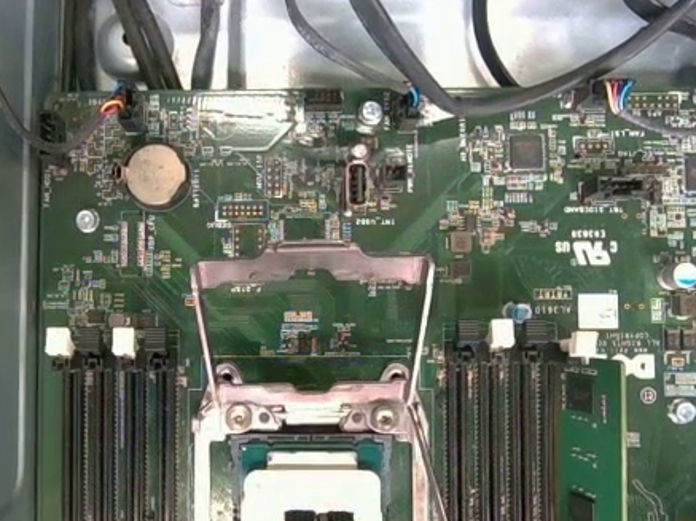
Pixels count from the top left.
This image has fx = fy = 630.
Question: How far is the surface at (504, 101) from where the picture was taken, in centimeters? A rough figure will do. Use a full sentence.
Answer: The z-distance from the camera to the surface at (504, 101) is 21 cm.

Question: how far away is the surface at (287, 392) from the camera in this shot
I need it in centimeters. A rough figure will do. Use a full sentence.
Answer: The surface at (287, 392) has a depth from the camera of 20 cm.

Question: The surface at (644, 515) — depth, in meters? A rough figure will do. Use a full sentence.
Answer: From the lens, the surface at (644, 515) is about 0.21 m away.

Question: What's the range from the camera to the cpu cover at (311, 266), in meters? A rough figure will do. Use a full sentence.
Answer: The distance between the lens and the cpu cover at (311, 266) is 0.21 m.

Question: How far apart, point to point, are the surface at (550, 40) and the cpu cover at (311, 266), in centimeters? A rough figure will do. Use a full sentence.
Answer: A straight line from the surface at (550, 40) to the cpu cover at (311, 266) would be 12 cm long.

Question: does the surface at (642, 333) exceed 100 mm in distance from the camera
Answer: Yes.

